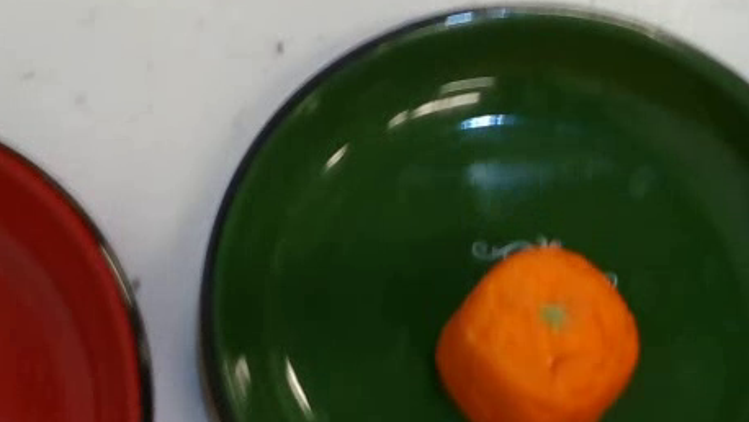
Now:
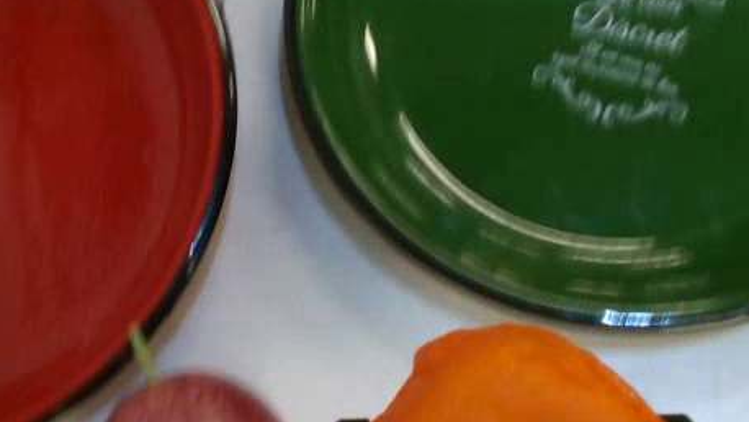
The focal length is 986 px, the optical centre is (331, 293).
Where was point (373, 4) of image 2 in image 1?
[287, 294]
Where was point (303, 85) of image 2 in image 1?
[223, 387]
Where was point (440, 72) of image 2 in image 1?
[355, 357]
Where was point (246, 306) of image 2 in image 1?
out of view
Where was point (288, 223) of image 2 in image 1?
out of view
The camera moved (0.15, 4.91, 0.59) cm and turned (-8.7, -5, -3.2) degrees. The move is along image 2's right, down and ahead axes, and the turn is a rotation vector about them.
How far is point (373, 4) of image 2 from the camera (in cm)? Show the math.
In image 1: (287, 294)
Lens distortion: small
Corrected for the turn = (287, 294) rotated by (8.7, 5, 3.2) degrees = (377, 143)
Shift in y = 143 - 4 = 139 px
Pixels from centre = 143 - 293 = -150 px
Depth = (focal length × move down - pixels from centre × move ahead) / shift = (986 × 4.91 - (-150) × 0.59) / 139 = (4841.26 - (-88.5)) / 139 = 4929.76 / 139 = 35.5 cm
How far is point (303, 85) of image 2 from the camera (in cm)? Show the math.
In image 1: (223, 387)
Lens distortion: small
Corrected for the turn = (223, 387) rotated by (8.7, 5, 3.2) degrees = (309, 233)
Shift in y = 233 - 85 = 148 px
Pixels from centre = 233 - 293 = -60 px
Depth = (focal length × move down - pixels from centre × move ahead) / shift = (986 × 4.91 - (-60) × 0.59) / 148 = (4841.26 - (-35.4)) / 148 = 4876.66 / 148 = 33.0 cm
